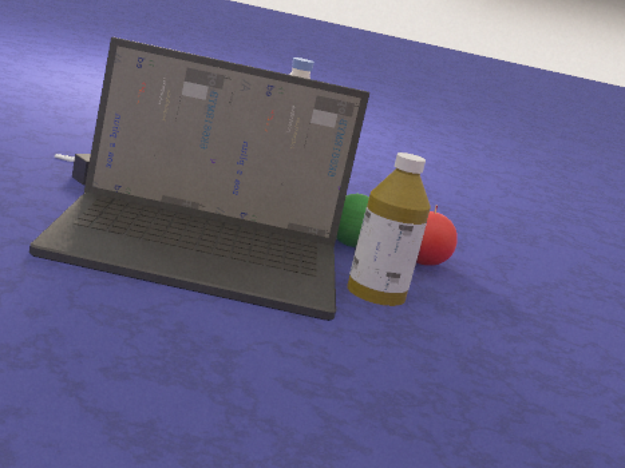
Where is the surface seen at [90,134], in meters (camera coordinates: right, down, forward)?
(-0.349, -0.157, 1.316)

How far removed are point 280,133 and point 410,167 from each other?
184mm

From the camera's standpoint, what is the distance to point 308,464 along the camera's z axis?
0.587 metres

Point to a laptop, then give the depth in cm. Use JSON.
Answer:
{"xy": [214, 179], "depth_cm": 99.8}

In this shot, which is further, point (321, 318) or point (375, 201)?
point (375, 201)

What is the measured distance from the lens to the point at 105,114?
0.980 metres

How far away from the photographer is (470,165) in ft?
5.778

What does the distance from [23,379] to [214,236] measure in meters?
0.375

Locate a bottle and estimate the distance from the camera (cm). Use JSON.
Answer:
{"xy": [391, 234], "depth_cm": 87.9}

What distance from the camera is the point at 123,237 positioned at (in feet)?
2.903

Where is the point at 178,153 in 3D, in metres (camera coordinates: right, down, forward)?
(-0.157, -0.095, 0.990)

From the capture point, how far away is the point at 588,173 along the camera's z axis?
1.978m

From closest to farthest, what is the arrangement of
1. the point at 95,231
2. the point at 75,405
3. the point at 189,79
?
the point at 75,405
the point at 95,231
the point at 189,79

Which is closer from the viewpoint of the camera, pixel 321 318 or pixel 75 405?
pixel 75 405

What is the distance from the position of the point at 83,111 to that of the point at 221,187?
56.6cm

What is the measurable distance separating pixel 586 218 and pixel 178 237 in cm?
86.4

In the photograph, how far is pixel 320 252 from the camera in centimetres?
98.3

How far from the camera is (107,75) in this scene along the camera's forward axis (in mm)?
971

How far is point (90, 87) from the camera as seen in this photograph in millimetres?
1675
